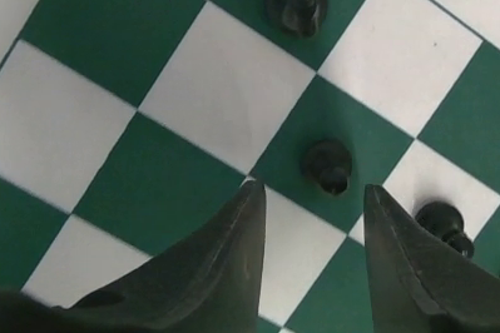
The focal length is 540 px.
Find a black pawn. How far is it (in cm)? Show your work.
Location: (327, 164)
Endpoints: (302, 156), (351, 172)
Apparent span = sqrt((351 - 302)^2 + (172 - 156)^2) = 52 px
True span ≈ 1.5 cm
Distance from the camera = focal length * true span / apparent span = 540 * 1.5 / 52 = 15.6 cm
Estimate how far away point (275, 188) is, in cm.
16.4
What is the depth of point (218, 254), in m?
0.093
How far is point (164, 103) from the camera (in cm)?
15.4
